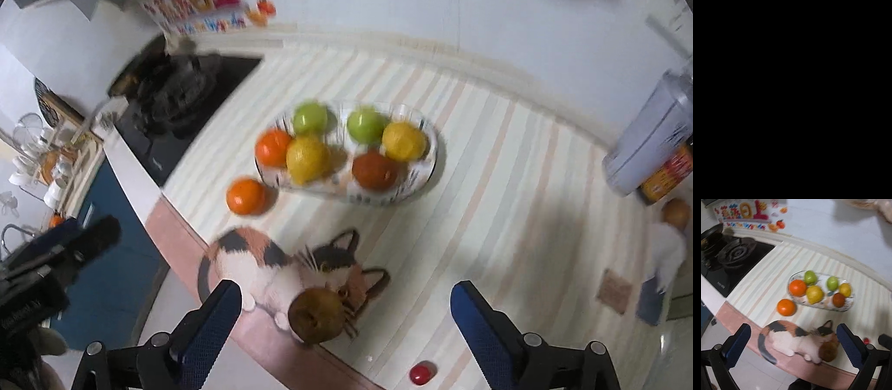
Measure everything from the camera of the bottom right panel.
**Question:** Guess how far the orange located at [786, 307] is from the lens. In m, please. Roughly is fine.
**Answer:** 0.34 metres or so.

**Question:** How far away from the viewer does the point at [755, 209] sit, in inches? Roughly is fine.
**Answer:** Somewhere near 18 inches.

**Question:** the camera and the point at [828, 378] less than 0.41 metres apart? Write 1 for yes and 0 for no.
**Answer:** 1

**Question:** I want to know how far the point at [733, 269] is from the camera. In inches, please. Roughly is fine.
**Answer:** Roughly 19 inches from the viewpoint.

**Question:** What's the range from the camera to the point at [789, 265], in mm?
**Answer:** That's 491 millimetres.

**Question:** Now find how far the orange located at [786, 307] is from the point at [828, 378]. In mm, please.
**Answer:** About 288 millimetres apart.

